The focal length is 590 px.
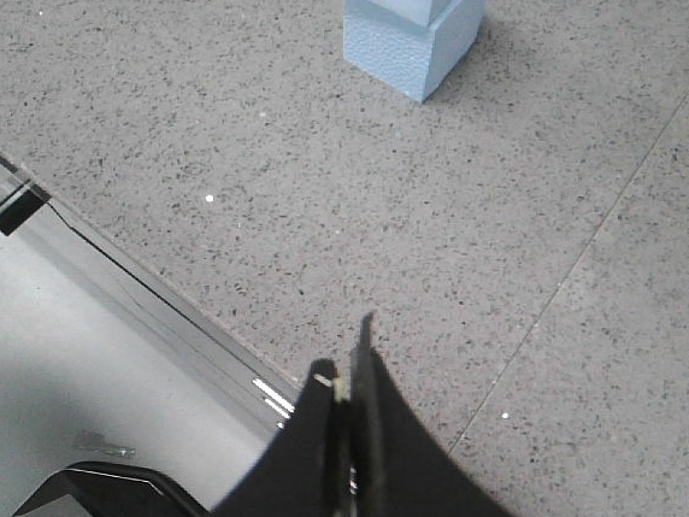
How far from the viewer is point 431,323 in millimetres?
298

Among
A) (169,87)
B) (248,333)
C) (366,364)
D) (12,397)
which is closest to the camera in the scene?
(366,364)

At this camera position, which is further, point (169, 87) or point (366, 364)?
point (169, 87)

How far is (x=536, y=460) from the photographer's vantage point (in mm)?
272

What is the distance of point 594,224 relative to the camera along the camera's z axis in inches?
12.68

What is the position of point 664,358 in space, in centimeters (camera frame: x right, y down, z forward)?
(15.4, 4.8, 29.2)

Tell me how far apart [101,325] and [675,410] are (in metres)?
1.086

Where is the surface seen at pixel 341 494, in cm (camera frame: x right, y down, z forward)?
(0.0, 3.5, 8.9)

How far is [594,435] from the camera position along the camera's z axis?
0.909 ft

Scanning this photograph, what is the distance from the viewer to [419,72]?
1.098 ft

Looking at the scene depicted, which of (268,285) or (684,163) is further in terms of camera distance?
(684,163)

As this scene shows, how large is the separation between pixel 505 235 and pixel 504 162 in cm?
4.7

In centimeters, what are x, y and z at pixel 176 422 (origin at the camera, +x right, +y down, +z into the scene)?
(-30.7, 29.9, 109.6)

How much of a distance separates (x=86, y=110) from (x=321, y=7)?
0.530 ft

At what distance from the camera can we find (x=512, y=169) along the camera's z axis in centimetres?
33.6

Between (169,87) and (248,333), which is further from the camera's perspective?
(169,87)

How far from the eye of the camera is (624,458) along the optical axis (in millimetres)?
273

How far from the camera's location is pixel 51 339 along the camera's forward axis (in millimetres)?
1153

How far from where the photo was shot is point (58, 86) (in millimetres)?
355

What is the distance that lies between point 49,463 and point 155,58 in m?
0.945

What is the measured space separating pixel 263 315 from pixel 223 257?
1.54 inches

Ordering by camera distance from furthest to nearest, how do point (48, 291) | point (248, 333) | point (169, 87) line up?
1. point (48, 291)
2. point (169, 87)
3. point (248, 333)

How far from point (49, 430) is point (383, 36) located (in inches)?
40.77
